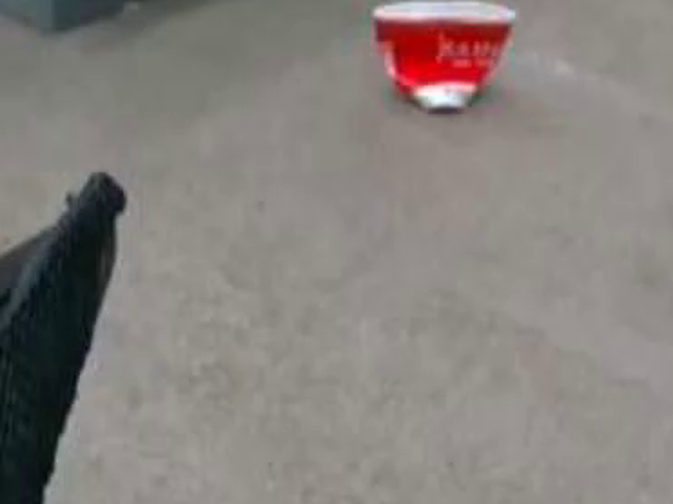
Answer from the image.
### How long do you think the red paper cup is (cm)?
13.3

